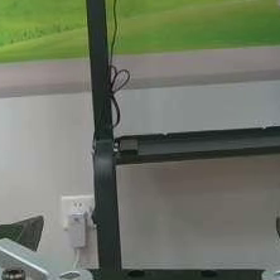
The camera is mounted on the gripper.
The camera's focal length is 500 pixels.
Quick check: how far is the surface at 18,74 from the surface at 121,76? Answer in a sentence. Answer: That's roughly 0.25m.
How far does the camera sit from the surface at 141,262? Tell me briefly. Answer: Looks like 1.28m.
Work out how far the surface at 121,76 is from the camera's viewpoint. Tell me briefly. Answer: Close to 1.21m.
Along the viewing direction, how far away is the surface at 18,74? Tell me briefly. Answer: 1.21m from the camera.
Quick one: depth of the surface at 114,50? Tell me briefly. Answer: Maybe 1.20m.
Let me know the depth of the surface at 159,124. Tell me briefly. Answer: Somewhere near 1.23m.
